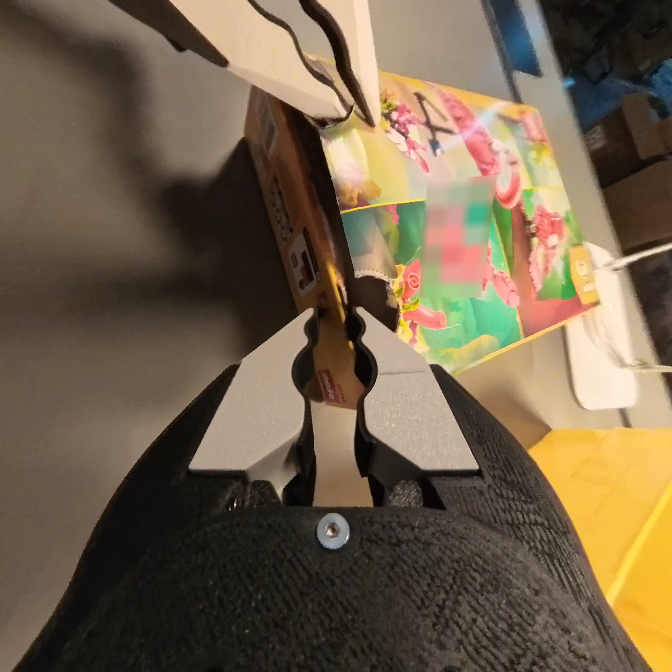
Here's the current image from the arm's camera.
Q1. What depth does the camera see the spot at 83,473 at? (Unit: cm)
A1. 12.8 centimetres

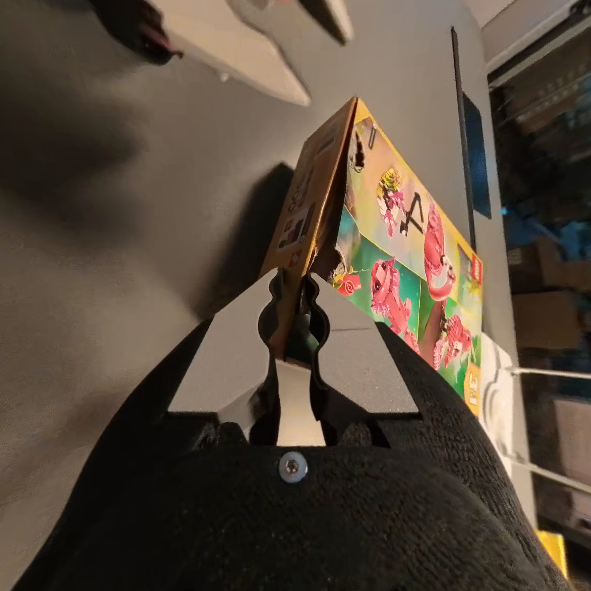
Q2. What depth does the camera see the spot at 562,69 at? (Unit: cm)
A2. 238.8 centimetres

